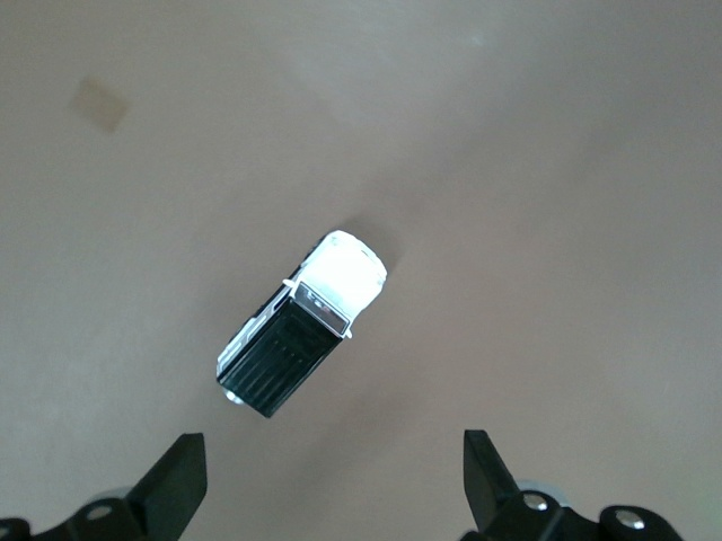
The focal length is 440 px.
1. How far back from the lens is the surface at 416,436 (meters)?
The surface at 416,436 sits about 0.347 m away.
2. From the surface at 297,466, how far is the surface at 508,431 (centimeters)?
I get 17.2 cm.
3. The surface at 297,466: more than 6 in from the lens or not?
Yes.
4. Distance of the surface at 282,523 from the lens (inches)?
The surface at 282,523 sits about 13.7 in away.
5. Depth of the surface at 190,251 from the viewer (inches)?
Roughly 11.6 in.
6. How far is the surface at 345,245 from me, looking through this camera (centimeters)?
Somewhere near 28.4 cm.
